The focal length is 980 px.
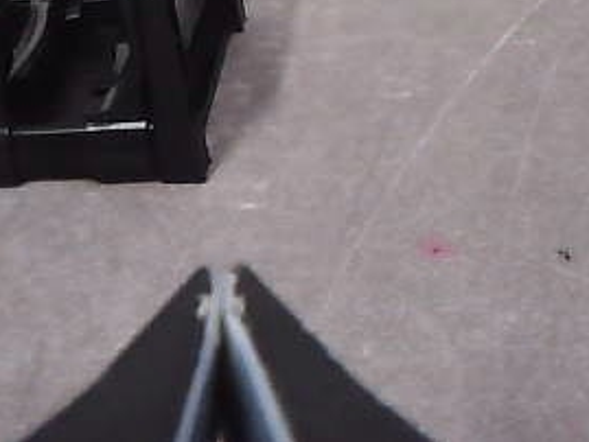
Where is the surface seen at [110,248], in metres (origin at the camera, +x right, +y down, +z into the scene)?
(-0.062, 0.009, 0.333)

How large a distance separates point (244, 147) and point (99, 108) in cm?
5.6

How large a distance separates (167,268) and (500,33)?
0.577ft

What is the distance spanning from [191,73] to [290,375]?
0.261 metres

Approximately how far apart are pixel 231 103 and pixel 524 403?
0.577ft

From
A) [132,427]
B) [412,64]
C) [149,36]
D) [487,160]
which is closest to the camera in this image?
[132,427]

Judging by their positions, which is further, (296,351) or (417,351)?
(417,351)

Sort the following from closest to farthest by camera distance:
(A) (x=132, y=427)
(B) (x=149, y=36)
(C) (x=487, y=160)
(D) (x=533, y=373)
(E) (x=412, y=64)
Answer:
(A) (x=132, y=427), (D) (x=533, y=373), (B) (x=149, y=36), (C) (x=487, y=160), (E) (x=412, y=64)

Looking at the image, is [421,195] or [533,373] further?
[421,195]

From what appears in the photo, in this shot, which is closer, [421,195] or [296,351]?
[296,351]

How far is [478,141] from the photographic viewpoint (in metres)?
0.353

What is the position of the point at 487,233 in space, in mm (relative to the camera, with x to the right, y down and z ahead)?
(60, 3, 317)

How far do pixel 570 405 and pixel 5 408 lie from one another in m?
0.154

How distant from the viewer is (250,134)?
374 millimetres

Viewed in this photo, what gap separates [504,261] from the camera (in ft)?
1.009

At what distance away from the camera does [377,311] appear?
11.72 inches

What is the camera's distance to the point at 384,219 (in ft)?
1.075

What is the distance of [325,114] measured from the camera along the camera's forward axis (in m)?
0.377

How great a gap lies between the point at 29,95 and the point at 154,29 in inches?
3.37

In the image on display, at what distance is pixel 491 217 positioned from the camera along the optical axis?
32.3 cm

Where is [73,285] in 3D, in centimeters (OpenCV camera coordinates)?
(-7.2, 2.1, 32.0)

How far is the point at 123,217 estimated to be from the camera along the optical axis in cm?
34.5

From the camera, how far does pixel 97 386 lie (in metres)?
0.096
